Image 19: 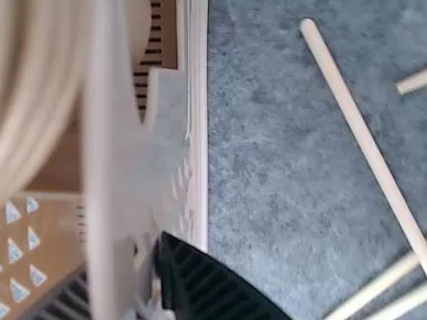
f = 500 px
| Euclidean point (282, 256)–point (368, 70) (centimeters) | 10 |
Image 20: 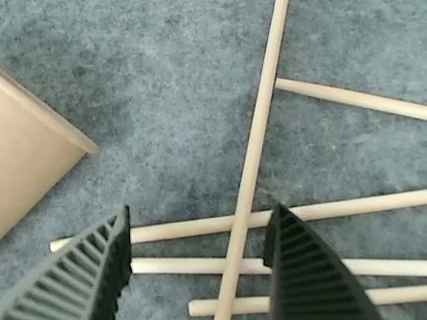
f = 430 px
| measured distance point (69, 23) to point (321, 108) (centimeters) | 12 |
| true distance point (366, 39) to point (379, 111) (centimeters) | 3 |
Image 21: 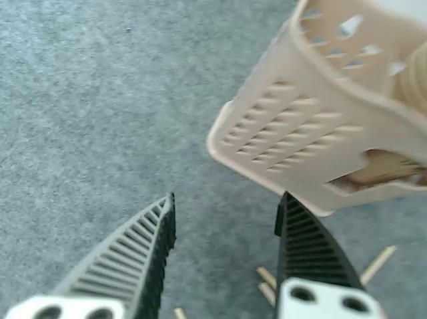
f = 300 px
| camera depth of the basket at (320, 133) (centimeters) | 18 |
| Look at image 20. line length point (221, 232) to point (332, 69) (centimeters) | 9 |
